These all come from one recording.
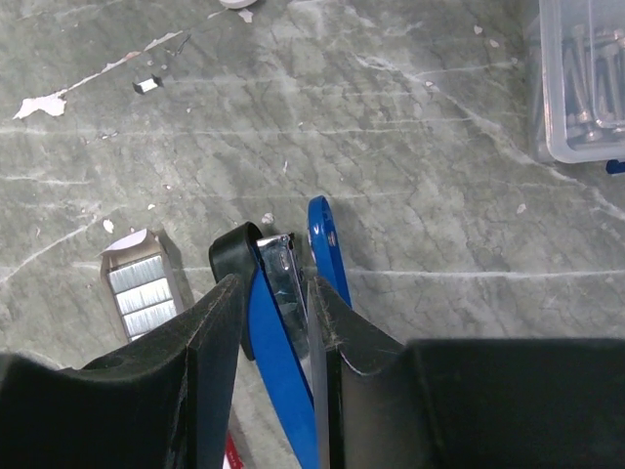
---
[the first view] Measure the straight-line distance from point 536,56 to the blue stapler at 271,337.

about 7.1 inches

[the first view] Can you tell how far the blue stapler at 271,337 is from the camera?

about 8.2 inches

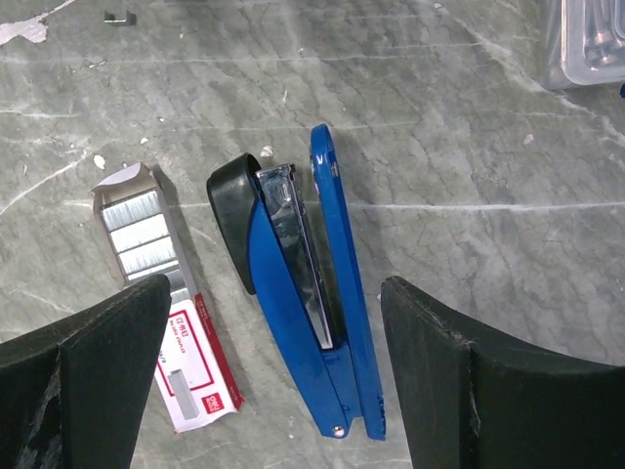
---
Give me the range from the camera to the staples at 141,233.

about 8.9 inches

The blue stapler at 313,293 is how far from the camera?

about 8.1 inches

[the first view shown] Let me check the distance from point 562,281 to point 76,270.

about 10.5 inches

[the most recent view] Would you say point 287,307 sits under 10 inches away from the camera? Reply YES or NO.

YES

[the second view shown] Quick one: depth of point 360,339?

about 7.9 inches

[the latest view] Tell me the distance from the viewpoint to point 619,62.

about 6.6 inches

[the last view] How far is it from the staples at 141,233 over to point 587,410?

about 8.5 inches

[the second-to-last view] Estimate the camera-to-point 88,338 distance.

about 9.6 inches

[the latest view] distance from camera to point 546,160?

about 8.4 inches

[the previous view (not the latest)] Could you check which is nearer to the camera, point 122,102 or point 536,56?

point 536,56

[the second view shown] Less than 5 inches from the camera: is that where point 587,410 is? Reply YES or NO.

YES

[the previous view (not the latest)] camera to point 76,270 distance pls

about 9.6 inches

